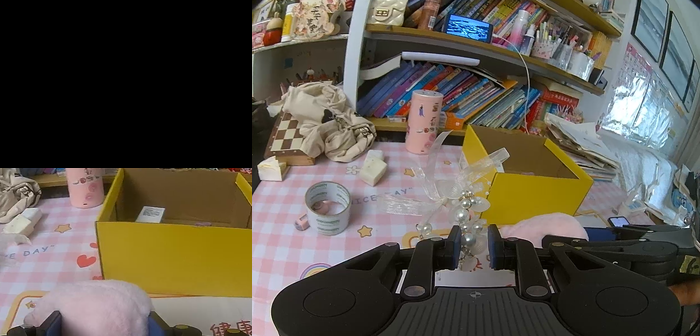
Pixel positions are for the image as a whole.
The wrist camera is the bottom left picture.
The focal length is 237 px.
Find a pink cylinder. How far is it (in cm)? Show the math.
Position in the image: (83, 171)
Opposite edges: (65, 175), (101, 170)
Size in pixels = sqrt((101 - 65)^2 + (175 - 170)^2) = 36 px
Real size: about 8.2 cm
Distance from the camera = focal length * real size / size in pixels = 237 * 8.2 / 36 = 54.0 cm
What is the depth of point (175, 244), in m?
0.27
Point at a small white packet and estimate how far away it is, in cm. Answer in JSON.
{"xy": [150, 213], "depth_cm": 40.7}
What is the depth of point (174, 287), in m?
0.32
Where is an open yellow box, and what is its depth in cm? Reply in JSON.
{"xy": [187, 261], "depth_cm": 28.7}
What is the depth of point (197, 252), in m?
0.28
